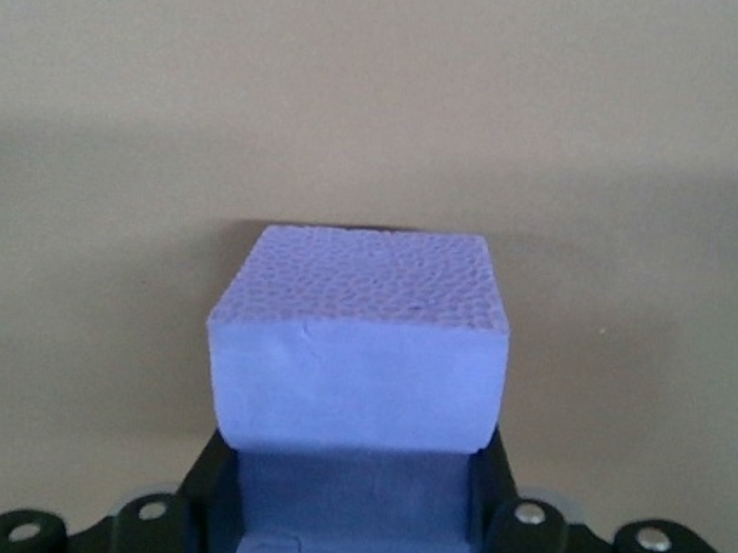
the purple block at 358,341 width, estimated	6 centimetres
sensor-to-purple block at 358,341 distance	13 centimetres
